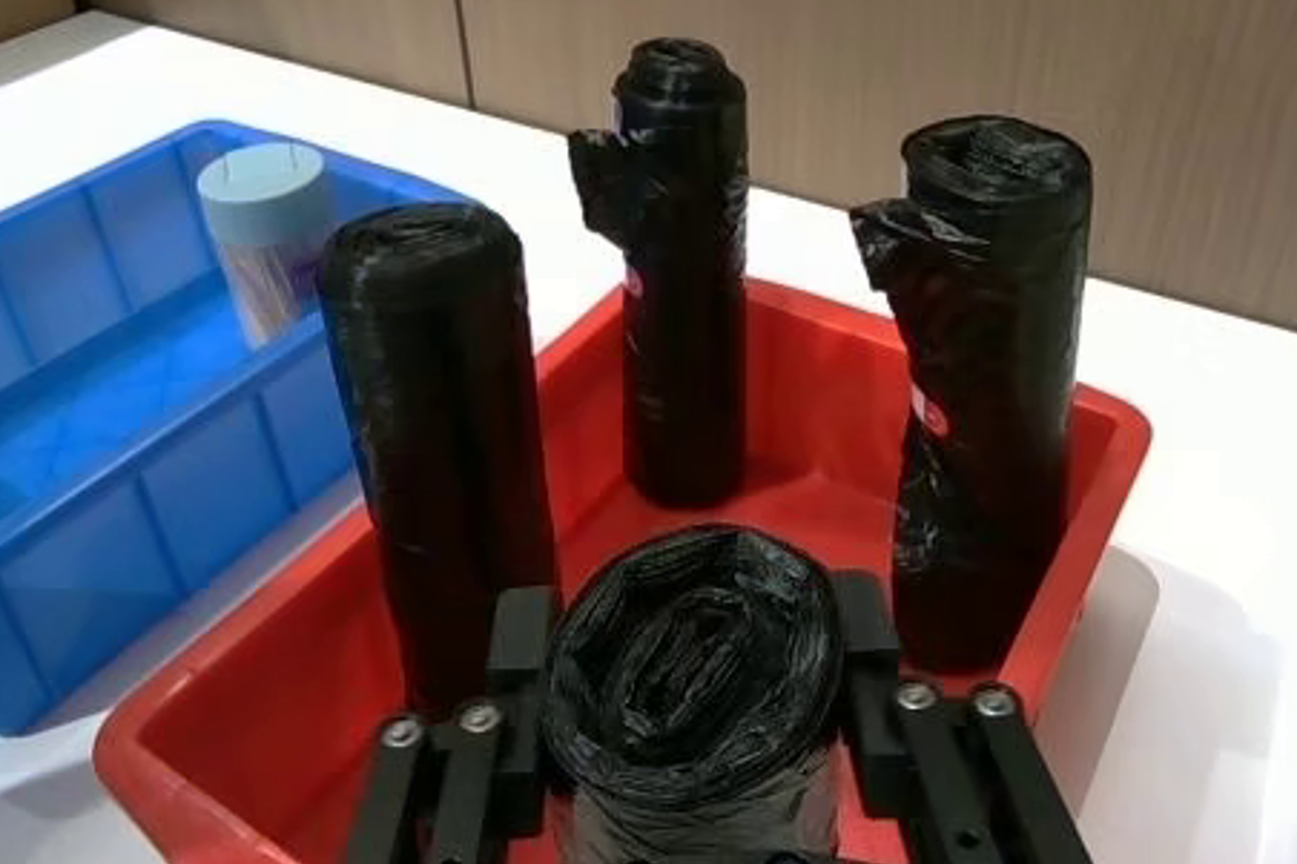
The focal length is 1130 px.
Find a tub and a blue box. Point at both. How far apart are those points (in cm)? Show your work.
Tub: at (271, 233), depth ≈ 43.4 cm
Blue box: at (21, 452), depth ≈ 42.9 cm
Gap across the image ≈ 12.6 cm
Depth gap = 43.4 - 42.9 = 0.5 cm
Straight-line distance = √(gap across the image² + depth gap²) = √(12.6² + 0.5²) = 12.6 cm
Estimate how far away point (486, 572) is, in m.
0.275
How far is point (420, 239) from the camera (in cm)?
24.1
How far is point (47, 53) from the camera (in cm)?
78.0
